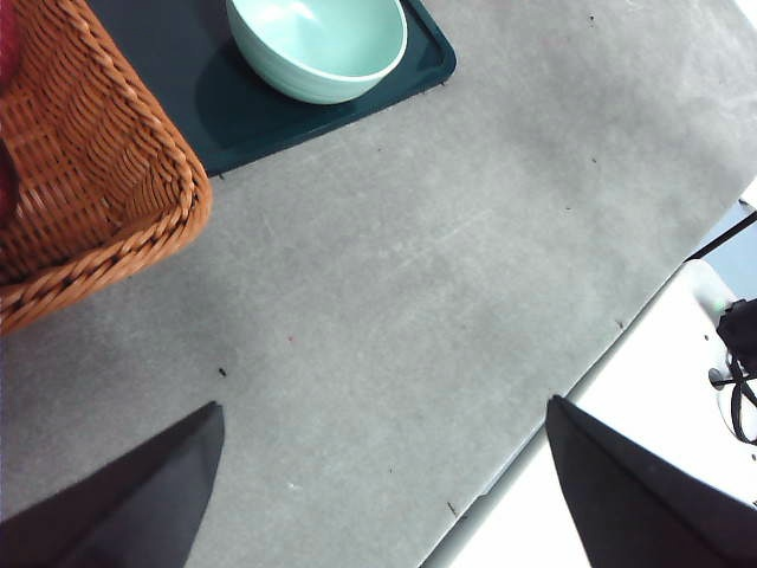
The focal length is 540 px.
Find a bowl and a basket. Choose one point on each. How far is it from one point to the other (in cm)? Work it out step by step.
Bowl: pixel (322, 52), depth ≈ 40.4 cm
Basket: pixel (116, 194), depth ≈ 28.6 cm
Difference in the image plane ≈ 15.8 cm
Depth difference = 40.4 − 28.6 = 11.8 cm
Distance = √(difference in the image plane² + depth difference²) = √(15.8² + 11.8²) = 19.7 cm
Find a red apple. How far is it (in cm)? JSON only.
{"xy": [8, 24], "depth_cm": 24.7}
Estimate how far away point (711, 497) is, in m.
0.079
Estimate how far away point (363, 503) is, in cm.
30.5
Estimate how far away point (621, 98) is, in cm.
56.1
